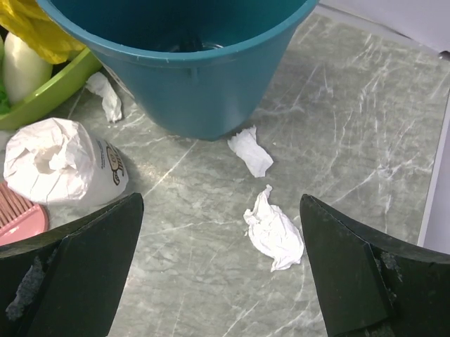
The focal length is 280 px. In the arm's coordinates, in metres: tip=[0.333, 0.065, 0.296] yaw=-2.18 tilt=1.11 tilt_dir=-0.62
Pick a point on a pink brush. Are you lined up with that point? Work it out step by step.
Pink brush: pixel (24, 219)
Where the gripper would land if lowered straight down: (222, 221)
Gap right in the picture ≈ -0.300 m
Gap up in the picture ≈ 0.000 m
Picture right, in the arm's axes = (cos(yaw), sin(yaw)) = (cos(-2.18), sin(-2.18)) = (-0.572, -0.820)
Picture up, in the arm's axes = (-sin(yaw), cos(yaw)) = (0.820, -0.572)
Move = gap right × picture right + gap up × picture up = -0.300 × (-0.572, -0.820) + 0.000 × (0.820, -0.572) = (0.172, 0.246) m
New position = tip + move = (0.333, 0.065) + (0.172, 0.246) = (0.505, 0.311) m
Distance to move = √(0.172² + 0.246²) = 0.300 m
Lined up (within 0.02 m)? 0.300 ≥ 0.02, so no
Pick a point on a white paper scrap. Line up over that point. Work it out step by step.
White paper scrap: pixel (274, 235)
Where the gripper would land if lowered straight down: (222, 221)
Gap right in the picture ≈ 0.076 m
Gap up in the picture ≈ -0.019 m
Picture right, in the arm's axes = (cos(yaw), sin(yaw)) = (cos(-2.18), sin(-2.18)) = (-0.572, -0.820)
Picture up, in the arm's axes = (-sin(yaw), cos(yaw)) = (0.820, -0.572)
Move = gap right × picture right + gap up × picture up = 0.076 × (-0.572, -0.820) + (-0.019) × (0.820, -0.572) = (-0.059, -0.051) m
New position = tip + move = (0.333, 0.065) + (-0.059, -0.051) = (0.274, 0.014) m
Distance to move = √((-0.059)² + (-0.051)²) = 0.078 m
Lined up before moving (within 0.02 m)? 0.078 ≥ 0.02, so no
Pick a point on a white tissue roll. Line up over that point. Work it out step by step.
White tissue roll: pixel (58, 164)
Where the gripper would land if lowered straight down: (222, 221)
Gap right in the picture ≈ -0.189 m
Gap up in the picture ≈ 0.058 m
Picture right, in the arm's axes = (cos(yaw), sin(yaw)) = (cos(-2.18), sin(-2.18)) = (-0.572, -0.820)
Picture up, in the arm's axes = (-sin(yaw), cos(yaw)) = (0.820, -0.572)
Move = gap right × picture right + gap up × picture up = -0.189 × (-0.572, -0.820) + 0.058 × (0.820, -0.572) = (0.156, 0.122) m
New position = tip + move = (0.333, 0.065) + (0.156, 0.122) = (0.489, 0.187) m
Distance to move = √(0.156² + 0.122²) = 0.198 m
Lined up before moving (within 0.02 m)? 0.198 ≥ 0.02, so no
